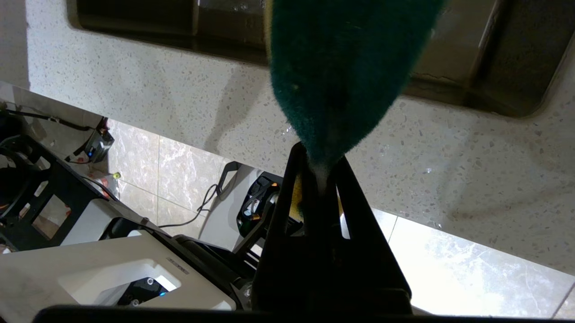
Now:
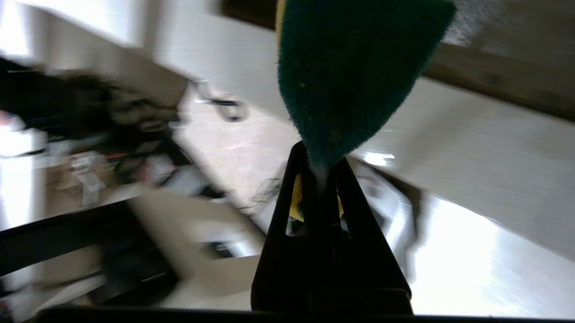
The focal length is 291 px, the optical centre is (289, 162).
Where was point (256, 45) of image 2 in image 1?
[129, 58]
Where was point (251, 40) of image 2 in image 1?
[123, 54]
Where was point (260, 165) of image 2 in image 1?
[204, 171]
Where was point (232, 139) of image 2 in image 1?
[170, 149]
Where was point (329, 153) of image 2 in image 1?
on the gripper
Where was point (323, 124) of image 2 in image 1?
on the gripper
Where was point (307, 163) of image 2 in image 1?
on the gripper
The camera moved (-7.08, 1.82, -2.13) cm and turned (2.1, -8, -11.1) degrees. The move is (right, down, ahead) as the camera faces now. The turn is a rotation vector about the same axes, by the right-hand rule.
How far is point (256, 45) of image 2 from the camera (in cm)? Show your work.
Match in image 1: (129, 58)
Lens distortion: small
Without the rotation = (129, 58) rotated by (-2.1, 8, 11.1) degrees = (200, 52)
Shift in x = 200 - 256 = -56 px
Pixels from centre = 200 - 289 = -89 px
Depth = (focal length * move right - pixels from centre * move ahead) / shift = (291 * (-7.08) - (-89) * (-2.13)) / (-56) = (-2060.28 - 189.57) / (-56) = -2249.85 / (-56) = 40.2 cm
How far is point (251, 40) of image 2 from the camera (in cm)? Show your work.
Match in image 1: (123, 54)
Lens distortion: small
Without the rotation = (123, 54) rotated by (-2.1, 8, 11.1) degrees = (195, 48)
Shift in x = 195 - 251 = -56 px
Pixels from centre = 195 - 289 = -94 px
Depth = (focal length * move right - pixels from centre * move ahead) / shift = (291 * (-7.08) - (-94) * (-2.13)) / (-56) = (-2060.28 - 200.22) / (-56) = -2260.5 / (-56) = 40.4 cm
